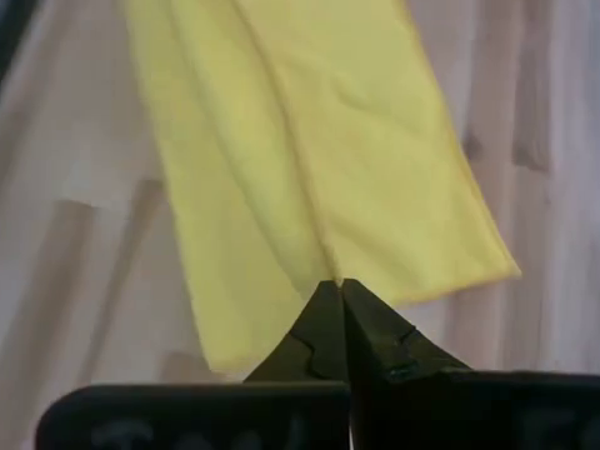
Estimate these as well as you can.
Which of these two is further from the camera: the spot at pixel 146,20, the spot at pixel 500,38?
spot at pixel 500,38

Tell me the distance between the camera and the spot at pixel 101,374. (in mm)
228

The spot at pixel 119,233 — depth? (in mm)
249

Tell me the distance from the viewpoint to the spot at pixel 95,181. (in mm)
254

Find how much deeper the spot at pixel 54,201 is than the spot at pixel 329,345 in this image. (in mm)
175

How far off is the spot at pixel 101,374 from the spot at pixel 500,38? (in mm)
407

